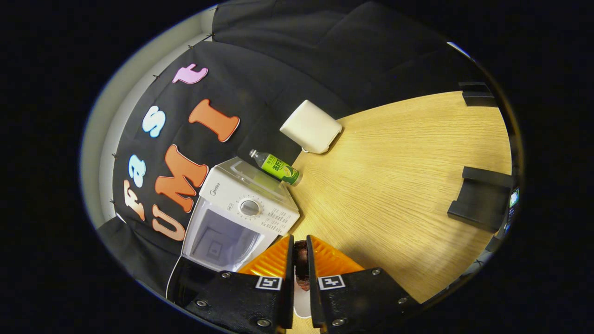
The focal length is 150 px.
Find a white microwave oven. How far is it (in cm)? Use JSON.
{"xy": [241, 213], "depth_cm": 28.6}
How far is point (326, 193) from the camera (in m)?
0.314
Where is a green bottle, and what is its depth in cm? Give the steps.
Location: (276, 167)
Edge pixels: (250, 152), (297, 180)
Size in the image = √((297 − 250)² + (180 − 152)²) = 55 px
True size ≈ 18.8 cm
Depth = focal length × true size ÷ size in the image = 150 × 18.8 ÷ 55 = 51.3 cm
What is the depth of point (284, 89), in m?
0.694
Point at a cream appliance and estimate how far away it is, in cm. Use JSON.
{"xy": [311, 126], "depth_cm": 38.5}
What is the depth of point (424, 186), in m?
0.122
